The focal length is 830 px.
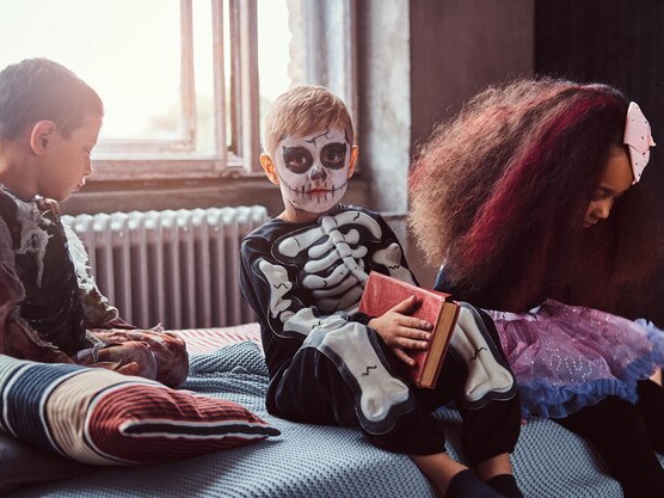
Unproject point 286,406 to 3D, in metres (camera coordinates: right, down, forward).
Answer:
(-0.08, 0.26, 1.39)

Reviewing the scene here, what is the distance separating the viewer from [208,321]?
3.00 metres

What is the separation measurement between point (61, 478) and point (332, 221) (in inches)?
25.5

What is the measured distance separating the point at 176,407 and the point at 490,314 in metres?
0.64

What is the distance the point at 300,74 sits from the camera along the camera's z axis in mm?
3427

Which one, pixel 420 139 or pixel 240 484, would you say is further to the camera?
pixel 420 139

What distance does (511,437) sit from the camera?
1.26 metres

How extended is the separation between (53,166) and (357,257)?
55 centimetres

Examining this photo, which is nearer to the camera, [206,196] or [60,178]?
[60,178]

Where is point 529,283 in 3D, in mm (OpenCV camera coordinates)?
(357, 63, 1509)

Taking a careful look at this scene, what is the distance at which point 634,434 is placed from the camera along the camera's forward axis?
4.64 ft

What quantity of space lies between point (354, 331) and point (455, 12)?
233 centimetres

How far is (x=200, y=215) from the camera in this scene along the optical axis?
2914mm

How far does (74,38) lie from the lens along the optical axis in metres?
2.88

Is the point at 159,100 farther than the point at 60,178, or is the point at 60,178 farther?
the point at 159,100

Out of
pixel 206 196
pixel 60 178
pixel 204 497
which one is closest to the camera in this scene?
pixel 204 497

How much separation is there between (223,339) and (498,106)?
2.99 ft

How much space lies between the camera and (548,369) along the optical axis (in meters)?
1.47

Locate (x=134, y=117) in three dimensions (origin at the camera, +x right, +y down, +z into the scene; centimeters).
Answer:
(-72, -48, 305)

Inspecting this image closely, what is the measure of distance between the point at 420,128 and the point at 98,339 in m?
2.02

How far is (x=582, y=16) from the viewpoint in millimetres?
3311

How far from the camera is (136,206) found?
2923 mm

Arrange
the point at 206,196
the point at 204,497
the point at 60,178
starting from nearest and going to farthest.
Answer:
the point at 204,497 < the point at 60,178 < the point at 206,196
